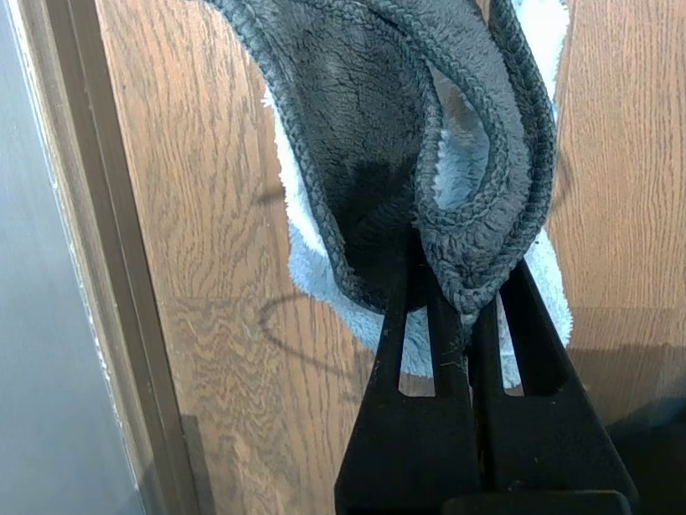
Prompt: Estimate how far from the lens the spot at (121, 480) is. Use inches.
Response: 20.9 in

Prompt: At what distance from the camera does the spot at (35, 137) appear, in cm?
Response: 40.7 cm

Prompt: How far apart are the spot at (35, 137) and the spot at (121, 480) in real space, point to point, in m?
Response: 0.315 m

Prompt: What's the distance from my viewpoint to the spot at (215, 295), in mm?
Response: 542 mm

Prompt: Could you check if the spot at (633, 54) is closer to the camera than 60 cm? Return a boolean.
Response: true

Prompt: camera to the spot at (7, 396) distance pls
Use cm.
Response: 39.3 cm

